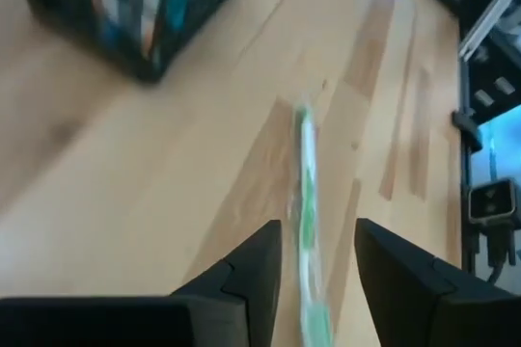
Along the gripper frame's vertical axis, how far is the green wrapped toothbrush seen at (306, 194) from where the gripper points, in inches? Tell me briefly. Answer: Move 1.5 inches down.
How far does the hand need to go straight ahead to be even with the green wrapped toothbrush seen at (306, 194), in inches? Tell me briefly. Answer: 4.8 inches more.
